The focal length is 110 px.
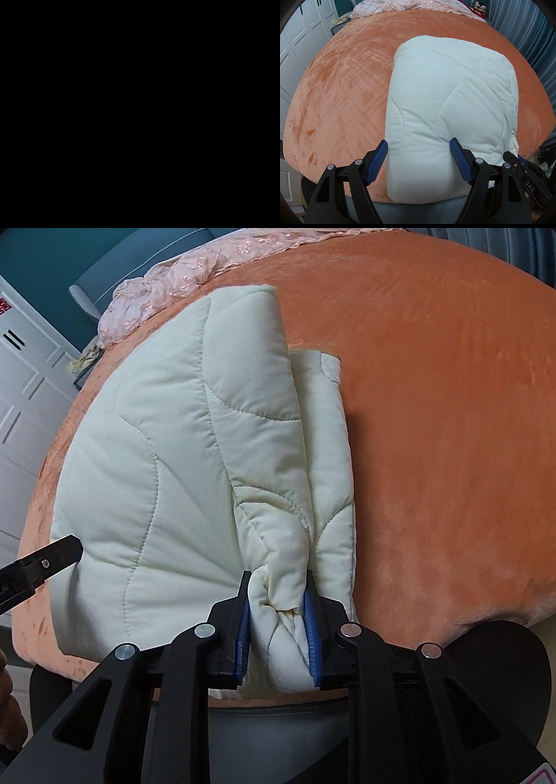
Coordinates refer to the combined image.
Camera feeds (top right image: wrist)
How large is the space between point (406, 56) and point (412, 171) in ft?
0.557

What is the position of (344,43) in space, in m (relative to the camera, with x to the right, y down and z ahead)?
(-0.445, -0.422, 0.423)

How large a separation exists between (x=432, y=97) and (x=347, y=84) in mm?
292

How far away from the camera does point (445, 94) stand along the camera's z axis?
0.414ft

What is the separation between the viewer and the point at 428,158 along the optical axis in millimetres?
108

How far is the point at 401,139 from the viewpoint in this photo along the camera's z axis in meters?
0.119

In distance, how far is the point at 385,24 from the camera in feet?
1.672

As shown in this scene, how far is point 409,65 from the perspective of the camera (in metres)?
0.148

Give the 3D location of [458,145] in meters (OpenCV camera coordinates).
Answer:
(0.041, 0.034, 0.098)

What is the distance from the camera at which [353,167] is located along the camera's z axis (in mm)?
63

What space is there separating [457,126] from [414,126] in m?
0.051

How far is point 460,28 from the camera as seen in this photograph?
1.641 ft

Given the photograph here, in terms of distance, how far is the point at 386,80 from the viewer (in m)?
0.279

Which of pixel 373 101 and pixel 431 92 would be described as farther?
pixel 373 101

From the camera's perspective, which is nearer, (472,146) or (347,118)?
(472,146)

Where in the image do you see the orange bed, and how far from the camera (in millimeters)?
(349, 77), 289 millimeters

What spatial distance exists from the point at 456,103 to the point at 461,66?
60 millimetres

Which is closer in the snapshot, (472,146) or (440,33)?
(472,146)
